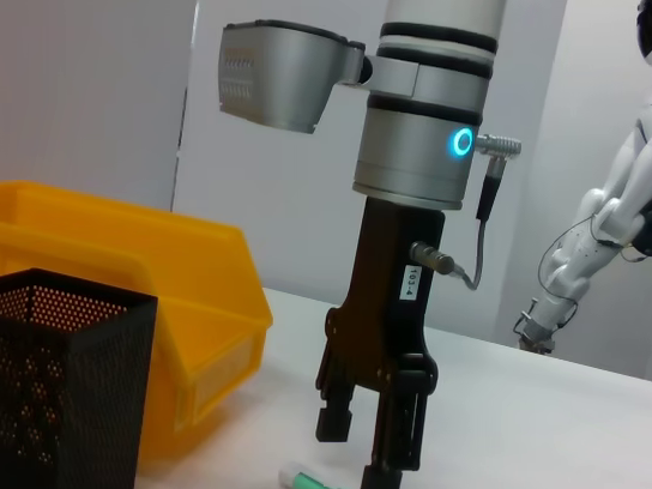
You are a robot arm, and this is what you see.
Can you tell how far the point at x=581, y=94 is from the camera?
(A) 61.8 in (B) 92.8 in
(B)
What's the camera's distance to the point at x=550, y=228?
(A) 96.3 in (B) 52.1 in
(A)
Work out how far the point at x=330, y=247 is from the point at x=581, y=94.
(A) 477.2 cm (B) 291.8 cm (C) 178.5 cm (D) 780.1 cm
(C)
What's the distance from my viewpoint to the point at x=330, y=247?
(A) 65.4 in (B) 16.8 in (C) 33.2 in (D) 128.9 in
(C)
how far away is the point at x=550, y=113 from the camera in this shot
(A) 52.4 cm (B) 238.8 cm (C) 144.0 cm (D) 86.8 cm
(B)
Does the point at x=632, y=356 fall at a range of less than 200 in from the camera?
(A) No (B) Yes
(B)
